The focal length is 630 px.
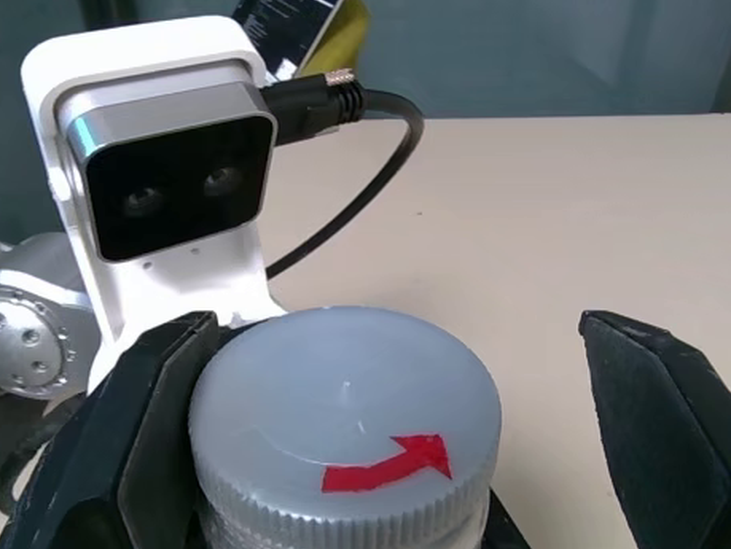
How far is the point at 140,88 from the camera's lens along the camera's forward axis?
0.145 metres

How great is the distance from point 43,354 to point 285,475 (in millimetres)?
182

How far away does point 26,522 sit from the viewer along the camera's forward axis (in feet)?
0.224

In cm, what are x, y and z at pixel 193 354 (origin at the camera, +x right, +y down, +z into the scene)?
(-3.0, 1.4, 10.7)

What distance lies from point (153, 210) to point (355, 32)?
20.84 inches

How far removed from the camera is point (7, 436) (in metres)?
1.222

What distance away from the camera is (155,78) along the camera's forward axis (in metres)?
0.148

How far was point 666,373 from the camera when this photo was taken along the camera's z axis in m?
0.095

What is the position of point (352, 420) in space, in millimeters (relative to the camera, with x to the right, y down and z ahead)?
(-2, 24, 100)

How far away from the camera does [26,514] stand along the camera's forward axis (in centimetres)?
6.9

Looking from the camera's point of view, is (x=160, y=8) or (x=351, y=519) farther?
(x=160, y=8)

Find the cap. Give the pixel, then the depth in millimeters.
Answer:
(346, 376), 108 millimeters

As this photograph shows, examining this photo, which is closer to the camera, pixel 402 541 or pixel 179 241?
pixel 402 541

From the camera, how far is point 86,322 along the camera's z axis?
0.235m

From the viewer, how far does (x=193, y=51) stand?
15.2 cm

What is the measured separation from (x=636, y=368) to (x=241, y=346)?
0.222 feet

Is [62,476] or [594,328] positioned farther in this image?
[594,328]

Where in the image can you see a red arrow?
(386,467)
